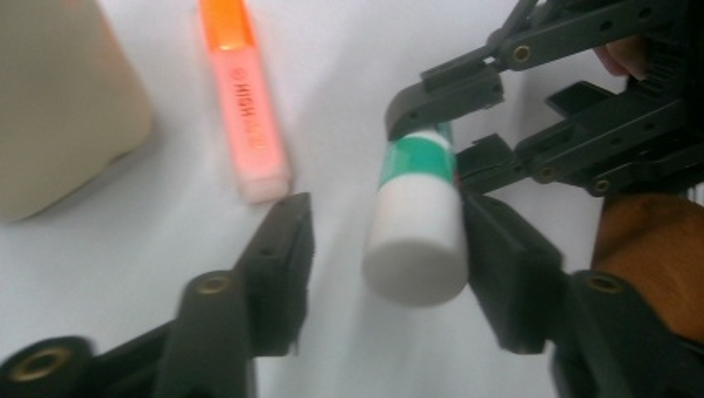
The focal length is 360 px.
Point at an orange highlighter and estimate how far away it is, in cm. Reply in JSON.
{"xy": [249, 108], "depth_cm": 17.1}
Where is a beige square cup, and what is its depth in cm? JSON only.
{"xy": [58, 108], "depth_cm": 11.6}
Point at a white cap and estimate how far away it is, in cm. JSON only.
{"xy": [415, 249], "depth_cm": 8.0}
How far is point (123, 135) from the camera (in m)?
0.149
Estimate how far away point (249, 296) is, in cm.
7.2
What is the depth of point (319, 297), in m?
0.163
